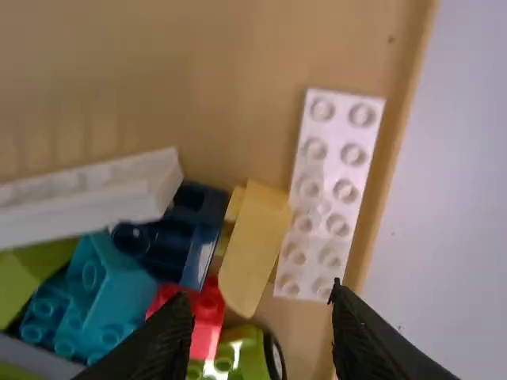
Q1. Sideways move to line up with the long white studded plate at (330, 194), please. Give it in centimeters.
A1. 3.0 centimeters right

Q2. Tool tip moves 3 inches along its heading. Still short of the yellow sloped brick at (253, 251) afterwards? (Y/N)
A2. N

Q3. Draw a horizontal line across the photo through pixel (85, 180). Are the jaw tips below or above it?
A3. below

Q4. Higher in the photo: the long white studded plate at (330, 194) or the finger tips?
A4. the long white studded plate at (330, 194)

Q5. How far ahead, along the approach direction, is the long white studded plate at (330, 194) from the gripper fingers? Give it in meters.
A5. ~0.052 meters

